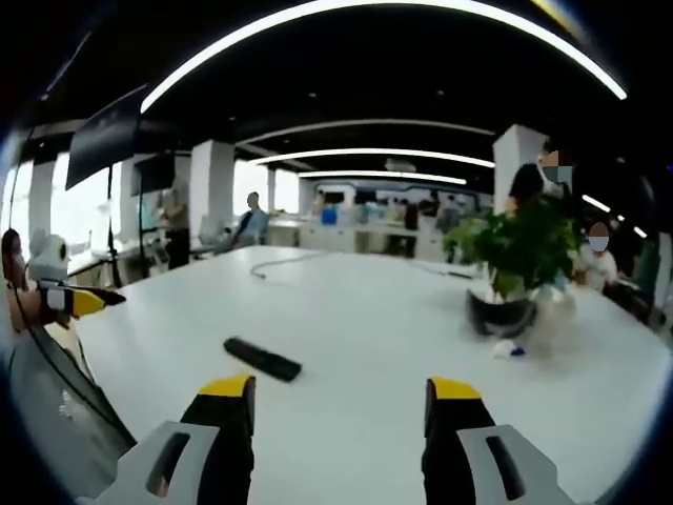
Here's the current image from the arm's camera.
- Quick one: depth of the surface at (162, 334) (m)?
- 0.344 m.
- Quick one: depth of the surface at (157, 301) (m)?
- 0.480 m.
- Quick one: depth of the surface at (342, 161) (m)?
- 4.647 m.
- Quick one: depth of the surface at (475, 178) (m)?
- 3.997 m.
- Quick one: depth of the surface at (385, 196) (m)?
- 4.514 m.
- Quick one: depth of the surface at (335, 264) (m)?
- 0.943 m.
